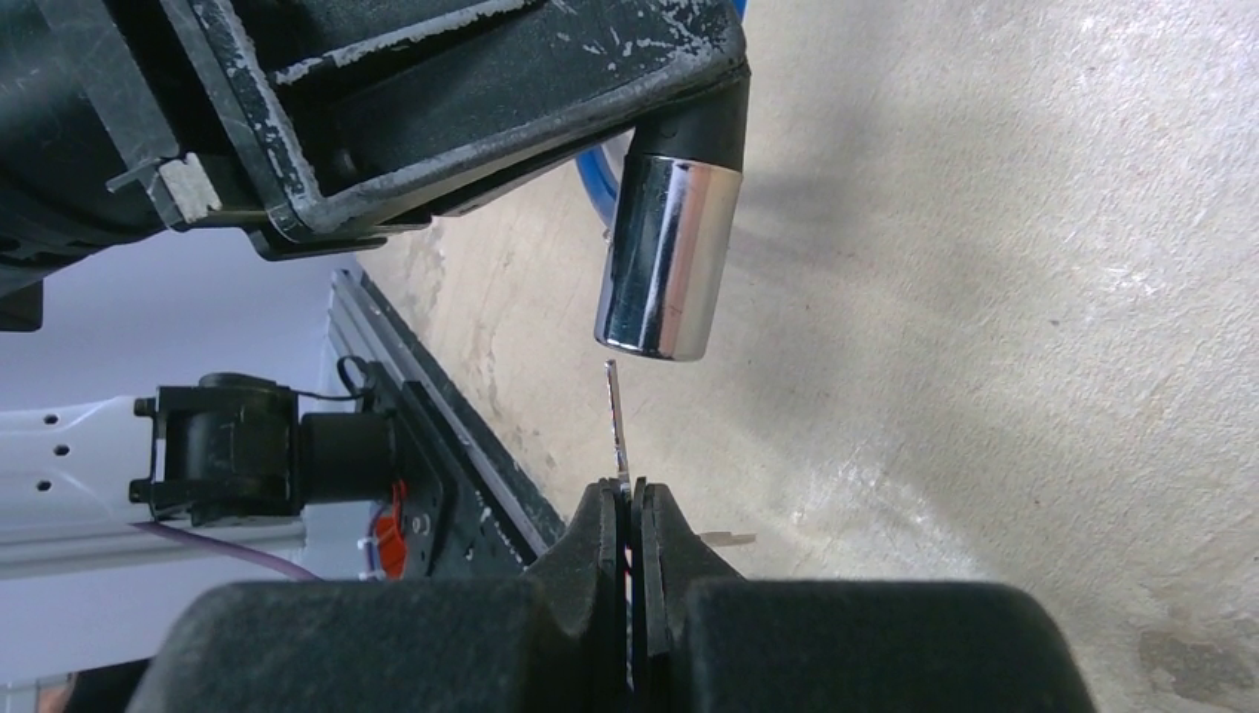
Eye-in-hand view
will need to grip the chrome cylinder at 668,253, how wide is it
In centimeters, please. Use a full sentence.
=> To grasp the chrome cylinder at 668,253, the gripper must open about 2.3 centimeters.
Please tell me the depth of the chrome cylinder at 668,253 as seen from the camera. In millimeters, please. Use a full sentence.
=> The distance between the lens and the chrome cylinder at 668,253 is 124 millimeters.
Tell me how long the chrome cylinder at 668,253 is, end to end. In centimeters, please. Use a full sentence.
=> The true length of the chrome cylinder at 668,253, not its pixel size, is 3.8 centimeters.
